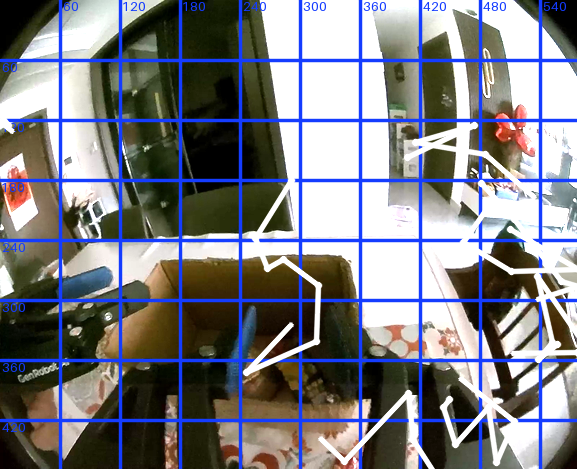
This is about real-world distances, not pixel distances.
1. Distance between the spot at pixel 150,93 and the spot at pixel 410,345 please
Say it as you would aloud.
one hundred ninety-five centimetres
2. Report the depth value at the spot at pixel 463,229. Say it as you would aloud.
one hundred sixty-nine centimetres
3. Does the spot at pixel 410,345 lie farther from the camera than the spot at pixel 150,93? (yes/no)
no
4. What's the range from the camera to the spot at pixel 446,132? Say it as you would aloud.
one hundred ninety-three centimetres
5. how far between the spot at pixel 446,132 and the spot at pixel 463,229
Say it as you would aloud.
one hundred twenty-four centimetres
